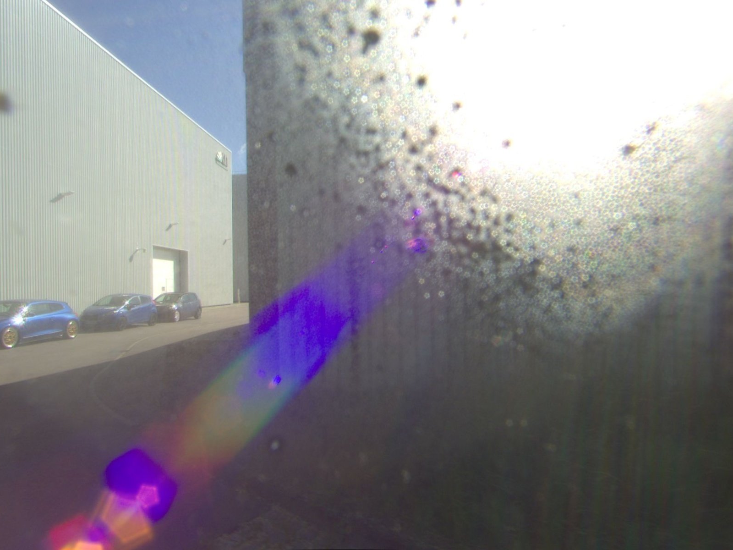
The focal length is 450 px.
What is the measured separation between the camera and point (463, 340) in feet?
16.5

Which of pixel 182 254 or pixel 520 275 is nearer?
pixel 520 275

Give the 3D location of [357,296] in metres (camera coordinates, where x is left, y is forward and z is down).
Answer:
(0.11, 5.19, 0.24)

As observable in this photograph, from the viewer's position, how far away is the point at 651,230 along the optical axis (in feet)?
16.5

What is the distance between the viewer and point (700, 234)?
5.00 metres

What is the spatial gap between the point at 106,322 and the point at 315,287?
1575 cm

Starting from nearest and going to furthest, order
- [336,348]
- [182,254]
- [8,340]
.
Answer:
1. [336,348]
2. [8,340]
3. [182,254]

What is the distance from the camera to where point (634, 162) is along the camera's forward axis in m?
5.02

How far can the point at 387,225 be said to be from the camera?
5184mm

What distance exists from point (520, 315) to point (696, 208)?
2.12m

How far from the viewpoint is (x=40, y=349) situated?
12161mm

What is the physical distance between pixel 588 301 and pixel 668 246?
99 centimetres

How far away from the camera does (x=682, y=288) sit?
5011mm

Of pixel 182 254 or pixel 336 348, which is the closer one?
pixel 336 348

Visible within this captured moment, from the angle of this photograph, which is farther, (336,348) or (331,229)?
(331,229)

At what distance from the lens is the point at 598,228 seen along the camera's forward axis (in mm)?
5052

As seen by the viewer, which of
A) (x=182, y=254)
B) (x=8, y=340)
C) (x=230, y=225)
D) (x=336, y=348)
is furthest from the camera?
(x=230, y=225)

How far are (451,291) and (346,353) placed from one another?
1.38m

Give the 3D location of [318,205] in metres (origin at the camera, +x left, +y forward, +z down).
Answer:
(0.57, 5.20, -0.78)

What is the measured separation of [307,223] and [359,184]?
754 mm

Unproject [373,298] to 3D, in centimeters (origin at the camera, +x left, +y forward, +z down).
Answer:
(-7, 519, 26)

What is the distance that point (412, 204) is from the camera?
5.18 metres

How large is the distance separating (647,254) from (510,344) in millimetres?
1714
